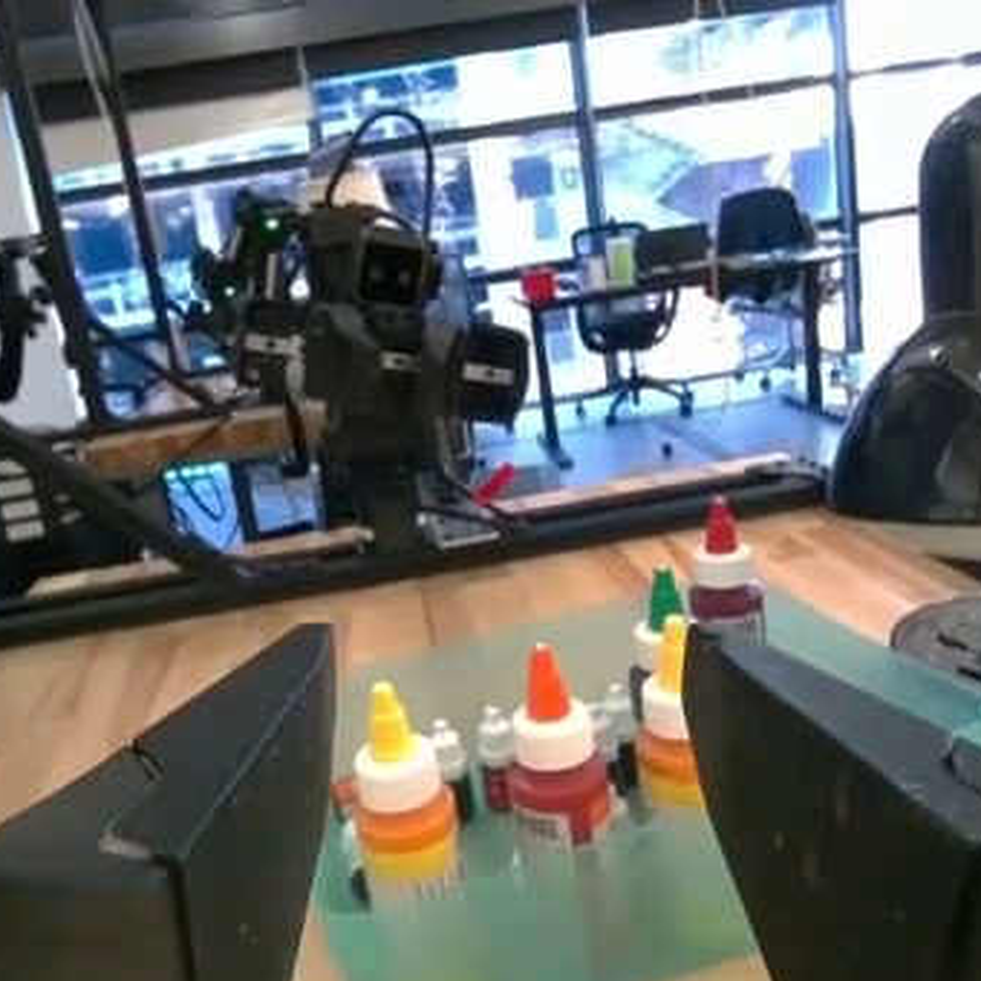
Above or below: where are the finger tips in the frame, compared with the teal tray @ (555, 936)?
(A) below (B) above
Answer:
B
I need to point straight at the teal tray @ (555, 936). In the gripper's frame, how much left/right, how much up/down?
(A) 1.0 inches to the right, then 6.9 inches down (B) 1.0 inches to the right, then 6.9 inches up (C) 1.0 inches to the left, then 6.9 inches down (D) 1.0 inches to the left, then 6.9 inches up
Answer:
A
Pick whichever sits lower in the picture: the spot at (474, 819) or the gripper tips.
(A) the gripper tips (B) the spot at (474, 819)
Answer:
B
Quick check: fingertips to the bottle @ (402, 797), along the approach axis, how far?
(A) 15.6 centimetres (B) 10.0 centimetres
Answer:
A
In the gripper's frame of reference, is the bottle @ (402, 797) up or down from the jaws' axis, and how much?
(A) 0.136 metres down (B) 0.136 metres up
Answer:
A
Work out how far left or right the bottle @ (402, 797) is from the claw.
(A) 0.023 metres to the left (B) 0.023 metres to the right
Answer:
A
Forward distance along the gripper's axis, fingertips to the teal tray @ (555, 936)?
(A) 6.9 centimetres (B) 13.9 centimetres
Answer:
B
